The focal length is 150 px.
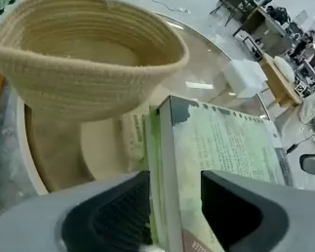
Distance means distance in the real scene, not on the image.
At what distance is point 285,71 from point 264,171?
3.897 feet

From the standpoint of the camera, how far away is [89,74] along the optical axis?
0.338ft

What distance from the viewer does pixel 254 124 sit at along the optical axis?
213mm

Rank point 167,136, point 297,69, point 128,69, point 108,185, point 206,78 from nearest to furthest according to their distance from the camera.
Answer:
point 108,185, point 128,69, point 167,136, point 206,78, point 297,69

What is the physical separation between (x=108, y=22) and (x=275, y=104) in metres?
1.182

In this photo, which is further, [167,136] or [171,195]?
[167,136]

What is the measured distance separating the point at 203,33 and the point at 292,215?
2080 millimetres

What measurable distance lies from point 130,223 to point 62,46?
21.3cm

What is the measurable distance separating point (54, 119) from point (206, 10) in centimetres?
315.7

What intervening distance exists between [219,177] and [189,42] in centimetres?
45.3

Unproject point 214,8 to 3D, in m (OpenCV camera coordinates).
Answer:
(1.068, -2.276, 2.171)

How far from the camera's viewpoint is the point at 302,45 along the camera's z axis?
248.9 cm

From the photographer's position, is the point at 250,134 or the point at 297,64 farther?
the point at 297,64

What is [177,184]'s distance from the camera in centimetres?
12.4

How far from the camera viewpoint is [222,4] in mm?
2208

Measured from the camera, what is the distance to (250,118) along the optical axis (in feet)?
0.695

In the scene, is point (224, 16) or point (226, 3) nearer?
point (226, 3)

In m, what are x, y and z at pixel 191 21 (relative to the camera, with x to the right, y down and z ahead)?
(0.437, -1.394, 1.641)

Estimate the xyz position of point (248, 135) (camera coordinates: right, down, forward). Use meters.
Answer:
(0.130, 0.017, 0.192)

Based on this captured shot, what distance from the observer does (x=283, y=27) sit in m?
1.551

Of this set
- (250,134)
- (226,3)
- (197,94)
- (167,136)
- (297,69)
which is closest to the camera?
(167,136)

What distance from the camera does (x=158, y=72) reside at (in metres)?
0.133

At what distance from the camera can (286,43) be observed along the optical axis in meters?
1.536
